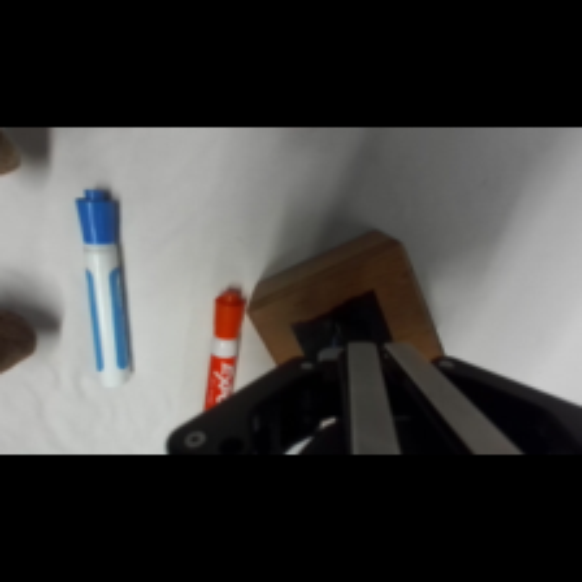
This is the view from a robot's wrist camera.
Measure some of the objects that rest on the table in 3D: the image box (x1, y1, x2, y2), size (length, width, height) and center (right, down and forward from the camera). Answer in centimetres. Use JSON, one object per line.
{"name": "blue marker", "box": [78, 190, 130, 387], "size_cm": [11.7, 1.8, 1.5], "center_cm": [-10.9, 0.2, 18.8]}

